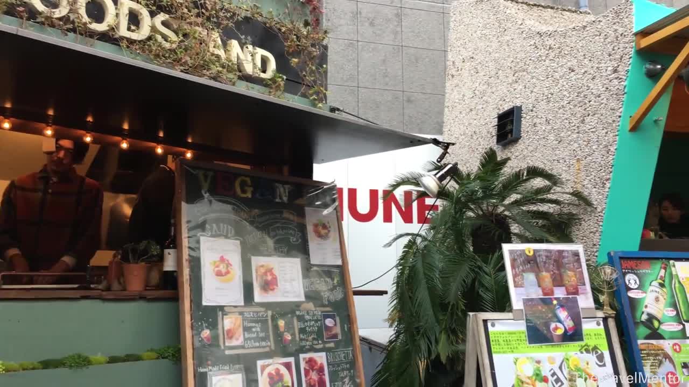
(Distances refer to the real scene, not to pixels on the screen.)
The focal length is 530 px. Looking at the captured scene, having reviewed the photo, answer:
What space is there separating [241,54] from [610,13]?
3294 mm

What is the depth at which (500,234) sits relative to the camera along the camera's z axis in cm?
483

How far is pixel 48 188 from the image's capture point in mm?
4785

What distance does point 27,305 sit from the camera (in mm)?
3055

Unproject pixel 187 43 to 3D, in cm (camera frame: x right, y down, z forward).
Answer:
(-115, -110, 390)

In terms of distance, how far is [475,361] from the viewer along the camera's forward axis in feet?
10.8

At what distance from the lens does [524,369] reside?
128 inches

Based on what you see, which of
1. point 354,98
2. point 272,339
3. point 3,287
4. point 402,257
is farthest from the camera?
point 354,98

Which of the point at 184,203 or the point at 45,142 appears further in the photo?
the point at 45,142

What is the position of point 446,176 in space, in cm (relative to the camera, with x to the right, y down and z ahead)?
(92, -16, 484)

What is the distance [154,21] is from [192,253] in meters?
1.72

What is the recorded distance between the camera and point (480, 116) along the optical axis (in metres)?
6.96

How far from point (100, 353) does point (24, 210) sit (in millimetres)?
2125

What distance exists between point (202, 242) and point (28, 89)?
1.55 metres

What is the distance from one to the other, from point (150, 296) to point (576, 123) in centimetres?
405

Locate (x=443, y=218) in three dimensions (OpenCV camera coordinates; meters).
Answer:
(0.85, 0.21, 4.55)

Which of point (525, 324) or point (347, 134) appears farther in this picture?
point (347, 134)

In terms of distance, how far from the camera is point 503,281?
167 inches

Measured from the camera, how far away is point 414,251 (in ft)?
14.7

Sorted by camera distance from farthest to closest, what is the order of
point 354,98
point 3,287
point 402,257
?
1. point 354,98
2. point 402,257
3. point 3,287

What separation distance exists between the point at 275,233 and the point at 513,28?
419 centimetres

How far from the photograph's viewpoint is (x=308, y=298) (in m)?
3.97

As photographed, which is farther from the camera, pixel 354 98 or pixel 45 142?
pixel 354 98
